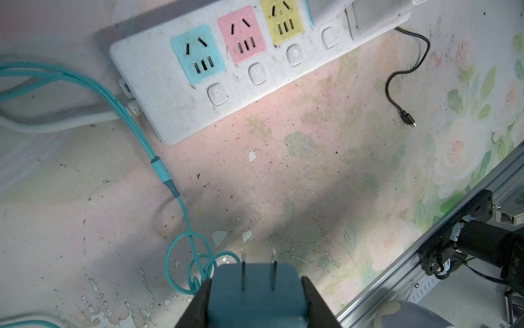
Q: Relative to the gripper, where exactly is the power strip near (193, 78): left/right, above/below, ahead/behind?
A: Approximately 5.0 centimetres left, 8.7 centimetres up and 10.4 centimetres forward.
